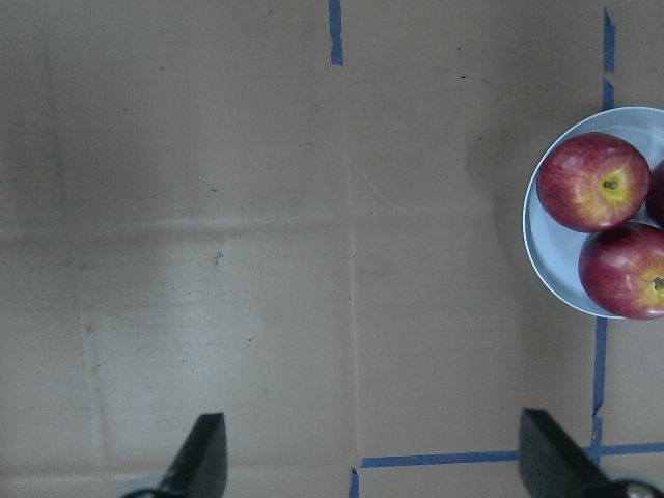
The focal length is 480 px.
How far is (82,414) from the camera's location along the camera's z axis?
1.464ft

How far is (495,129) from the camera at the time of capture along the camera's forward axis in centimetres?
42.0

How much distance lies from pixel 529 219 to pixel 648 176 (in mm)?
93

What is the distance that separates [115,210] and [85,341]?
0.125 metres

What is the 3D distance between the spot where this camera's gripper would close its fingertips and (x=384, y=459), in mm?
336

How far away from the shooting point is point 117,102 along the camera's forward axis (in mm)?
412

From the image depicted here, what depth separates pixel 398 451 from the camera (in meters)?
0.461

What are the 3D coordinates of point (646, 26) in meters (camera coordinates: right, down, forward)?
(0.268, -0.192, 0.409)

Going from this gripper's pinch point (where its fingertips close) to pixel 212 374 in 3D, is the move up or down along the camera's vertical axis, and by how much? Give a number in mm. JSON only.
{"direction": "down", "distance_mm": 57}

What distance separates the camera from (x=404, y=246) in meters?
0.434

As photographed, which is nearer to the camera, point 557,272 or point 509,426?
point 557,272

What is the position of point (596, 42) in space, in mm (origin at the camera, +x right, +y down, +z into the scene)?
(225, -179, 410)

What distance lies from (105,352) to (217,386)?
10.7cm

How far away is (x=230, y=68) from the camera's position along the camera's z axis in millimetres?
410

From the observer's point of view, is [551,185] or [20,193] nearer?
[551,185]

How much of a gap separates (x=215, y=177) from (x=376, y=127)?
14.7 cm

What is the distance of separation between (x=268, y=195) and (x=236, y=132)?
6.1cm

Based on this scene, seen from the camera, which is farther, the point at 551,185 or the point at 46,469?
the point at 46,469

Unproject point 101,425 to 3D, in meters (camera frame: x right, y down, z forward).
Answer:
(-0.217, 0.164, 0.450)

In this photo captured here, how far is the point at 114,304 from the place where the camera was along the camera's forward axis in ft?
1.430

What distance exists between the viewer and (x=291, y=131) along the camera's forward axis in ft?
1.371

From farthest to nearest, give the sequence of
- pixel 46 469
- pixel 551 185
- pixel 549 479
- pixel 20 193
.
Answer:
pixel 46 469, pixel 20 193, pixel 551 185, pixel 549 479

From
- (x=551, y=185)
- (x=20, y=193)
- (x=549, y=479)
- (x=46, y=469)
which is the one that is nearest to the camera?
(x=549, y=479)

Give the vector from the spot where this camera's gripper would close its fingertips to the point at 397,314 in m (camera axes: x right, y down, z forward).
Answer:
(0.047, 0.001, 0.282)

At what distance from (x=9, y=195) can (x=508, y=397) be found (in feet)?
1.606

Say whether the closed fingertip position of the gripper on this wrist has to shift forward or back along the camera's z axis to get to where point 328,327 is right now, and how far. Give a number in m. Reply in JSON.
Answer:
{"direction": "forward", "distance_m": 0.283}

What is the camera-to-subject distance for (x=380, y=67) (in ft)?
1.350
